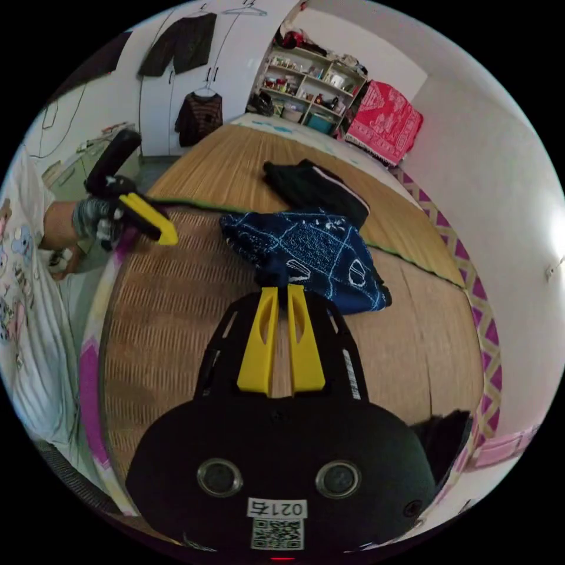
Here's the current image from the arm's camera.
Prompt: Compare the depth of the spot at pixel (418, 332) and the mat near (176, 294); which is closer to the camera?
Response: mat near (176, 294)

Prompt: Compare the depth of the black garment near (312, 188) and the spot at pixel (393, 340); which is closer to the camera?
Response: spot at pixel (393, 340)

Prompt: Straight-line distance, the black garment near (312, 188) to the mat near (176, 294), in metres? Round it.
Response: 0.47

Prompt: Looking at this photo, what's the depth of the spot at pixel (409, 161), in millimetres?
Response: 1467

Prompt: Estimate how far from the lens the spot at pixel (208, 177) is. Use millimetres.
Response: 393

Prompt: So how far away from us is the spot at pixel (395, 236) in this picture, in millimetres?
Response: 620

